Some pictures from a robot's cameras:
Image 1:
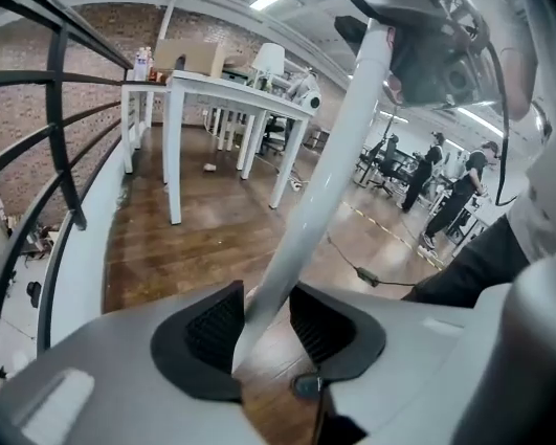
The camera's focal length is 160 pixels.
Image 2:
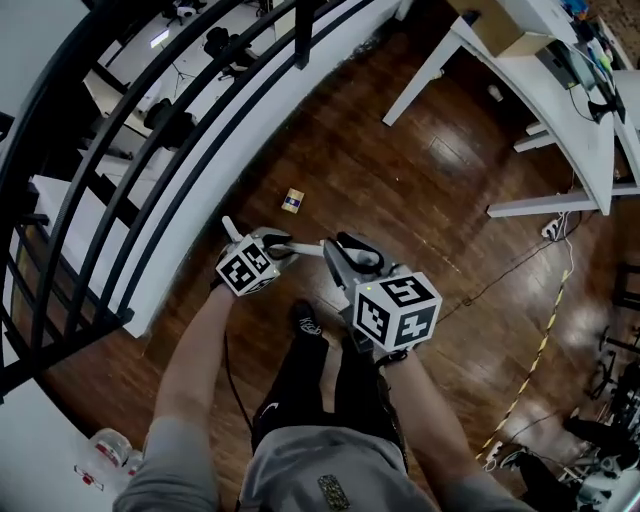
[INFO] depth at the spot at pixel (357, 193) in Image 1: 248.6cm
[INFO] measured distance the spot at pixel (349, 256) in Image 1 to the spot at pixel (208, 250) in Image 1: 95.3cm
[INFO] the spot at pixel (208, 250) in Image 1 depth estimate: 77.3cm
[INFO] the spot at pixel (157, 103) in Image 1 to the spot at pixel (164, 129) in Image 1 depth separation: 120.4cm
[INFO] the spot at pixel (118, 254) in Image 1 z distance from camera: 53.7cm
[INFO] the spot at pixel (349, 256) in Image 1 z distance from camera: 112.4cm
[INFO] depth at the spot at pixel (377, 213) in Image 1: 207.4cm
